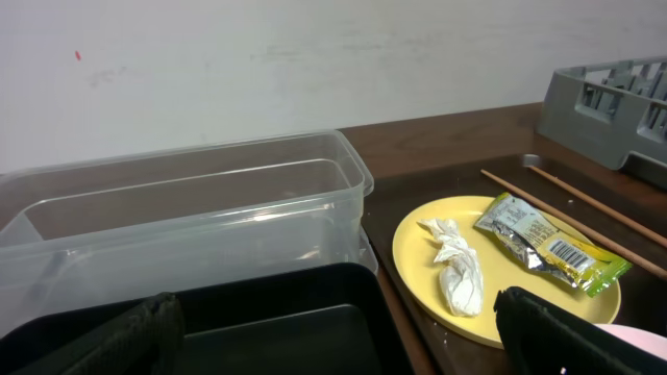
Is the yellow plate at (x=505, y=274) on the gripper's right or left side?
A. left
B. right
B
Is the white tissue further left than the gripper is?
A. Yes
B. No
B
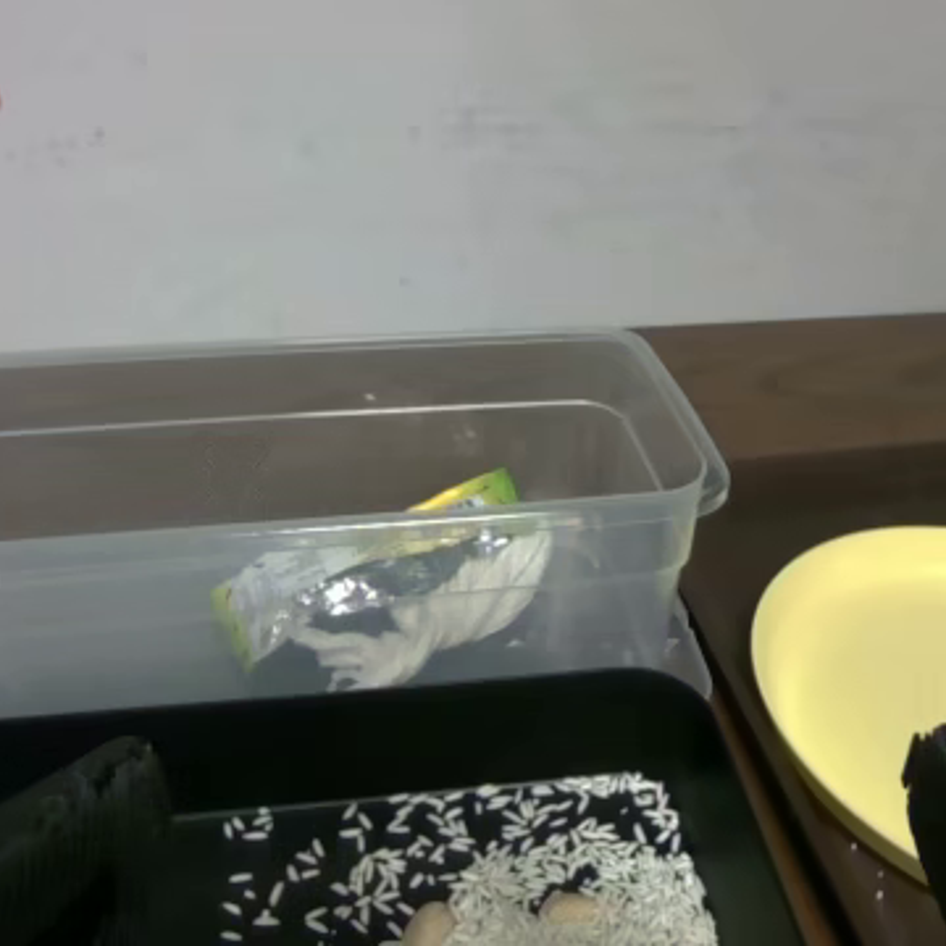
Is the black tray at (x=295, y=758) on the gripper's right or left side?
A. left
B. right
A
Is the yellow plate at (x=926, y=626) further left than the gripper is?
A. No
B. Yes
A
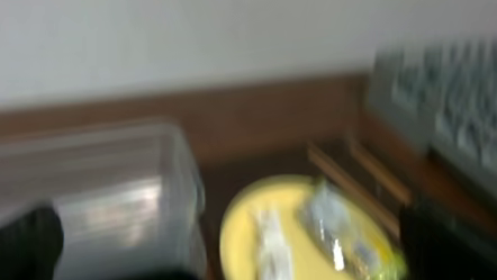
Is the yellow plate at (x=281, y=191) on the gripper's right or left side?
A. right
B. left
A
